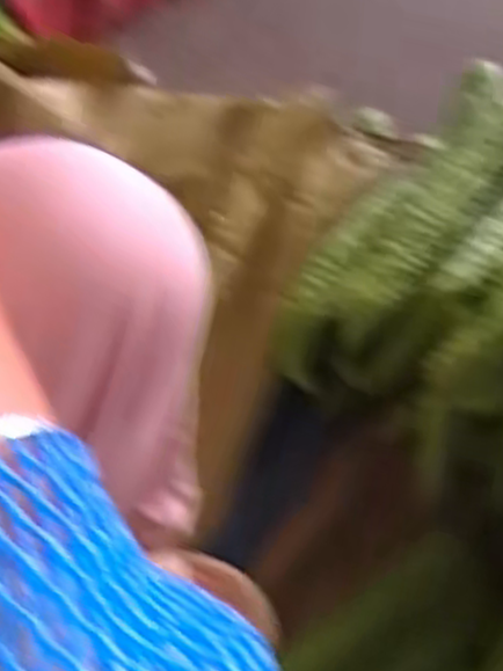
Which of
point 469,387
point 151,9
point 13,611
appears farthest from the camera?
point 151,9

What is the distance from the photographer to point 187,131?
862mm

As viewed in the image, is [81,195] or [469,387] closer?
[81,195]

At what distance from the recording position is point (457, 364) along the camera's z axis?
54.7cm

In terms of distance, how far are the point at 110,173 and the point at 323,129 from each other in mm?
475

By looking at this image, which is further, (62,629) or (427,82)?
(427,82)

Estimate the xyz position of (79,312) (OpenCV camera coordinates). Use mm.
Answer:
(-76, -11, 406)

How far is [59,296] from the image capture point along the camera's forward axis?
40.7 centimetres

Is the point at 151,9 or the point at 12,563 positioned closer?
the point at 12,563

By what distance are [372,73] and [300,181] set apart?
621 millimetres

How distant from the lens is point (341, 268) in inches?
27.85

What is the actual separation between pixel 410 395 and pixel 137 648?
1.467 ft

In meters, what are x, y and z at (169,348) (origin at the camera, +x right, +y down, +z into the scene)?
(-0.036, 0.005, 0.406)

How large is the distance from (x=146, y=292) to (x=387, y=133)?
48.7 cm

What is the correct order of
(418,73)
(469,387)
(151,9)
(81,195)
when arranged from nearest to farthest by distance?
(81,195)
(469,387)
(151,9)
(418,73)

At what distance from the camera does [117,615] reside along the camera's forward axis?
0.927 ft

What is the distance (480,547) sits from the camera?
0.69m

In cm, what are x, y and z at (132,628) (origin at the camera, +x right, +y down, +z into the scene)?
(-3.6, 8.9, 28.3)

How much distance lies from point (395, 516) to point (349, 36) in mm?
912

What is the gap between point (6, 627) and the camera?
0.890 ft

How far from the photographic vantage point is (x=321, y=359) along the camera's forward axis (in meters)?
0.72

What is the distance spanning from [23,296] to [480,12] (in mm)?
884

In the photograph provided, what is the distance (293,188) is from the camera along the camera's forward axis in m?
0.82
